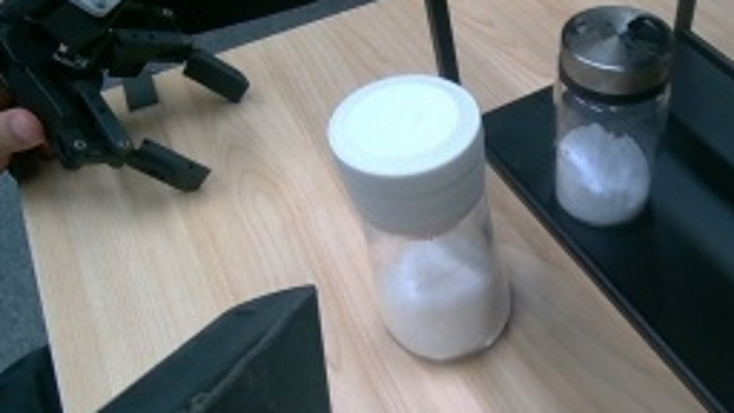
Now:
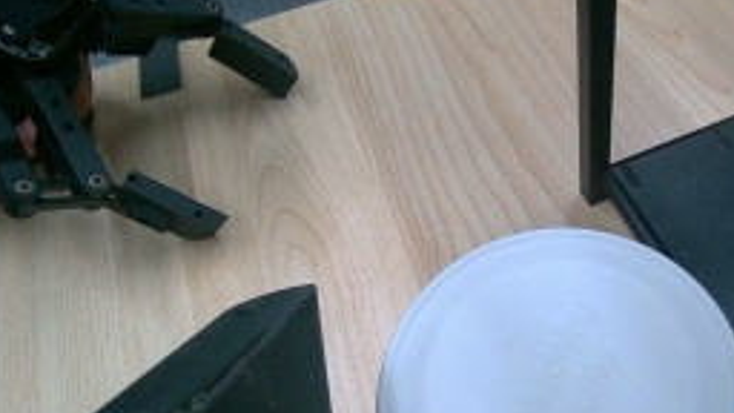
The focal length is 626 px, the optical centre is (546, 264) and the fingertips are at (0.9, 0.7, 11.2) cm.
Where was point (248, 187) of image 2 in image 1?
[218, 159]
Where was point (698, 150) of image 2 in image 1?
[525, 106]
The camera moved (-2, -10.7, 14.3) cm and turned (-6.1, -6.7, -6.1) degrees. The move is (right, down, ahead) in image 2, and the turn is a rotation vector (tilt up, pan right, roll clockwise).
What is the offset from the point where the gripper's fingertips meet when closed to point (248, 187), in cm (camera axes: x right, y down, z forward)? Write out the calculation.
Same point in image 1: (218, 159)
Lens distortion: small
Without the rotation = (218, 159) rotated by (6.1, 6.7, 6.1) degrees = (315, 66)
Parallax in y = 66 − 187 = -121 px
Pixels from centre = 66 − 264 = -198 px
Depth = (focal length × move down − pixels from centre × move ahead) ÷ parallax = (626 × (-10.7) − (-198) × 14.3) ÷ (-121) = (-6698.2 − (-2831.4)) ÷ (-121) = -3866.8 ÷ (-121) = 32.0 cm
Right of the camera ≈ -15.4 cm
Down from the camera ≈ -3.9 cm
From the fingertips = (right, down, depth) − fingertips = (-15.4, -3.9, 32.0) − (0.9, 0.7, 11.2) = (-16.3, -4.6, 20.8) cm
Between the fingers? no
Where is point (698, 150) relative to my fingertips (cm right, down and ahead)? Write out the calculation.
Same point in image 1: (525, 106)
Lens distortion: small
Without the rotation = (525, 106) rotated by (6.1, 6.7, 6.1) degrees = (620, 35)
Parallax in y = 35 − 150 = -115 px
Pixels from centre = 35 − 264 = -229 px
Depth = (focal length × move down − pixels from centre × move ahead) ÷ parallax = (626 × (-10.7) − (-229) × 14.3) ÷ (-115) = (-6698.2 − (-3274.7)) ÷ (-115) = -3423.5 ÷ (-115) = 29.8 cm
Right of the camera = (x − centre x) × depth ÷ focal length = (698 − 546) × 29.8 ÷ 626 = 7.2 cm
Down from the camera = (y − centre y) × depth ÷ focal length = (150 − 264) × 29.8 ÷ 626 = -5.4 cm
From the fingertips = (right, down, depth) − fingertips = (7.2, -5.4, 29.8) − (0.9, 0.7, 11.2) = (6.3, -6.1, 18.6) cm
Between the fingers? no
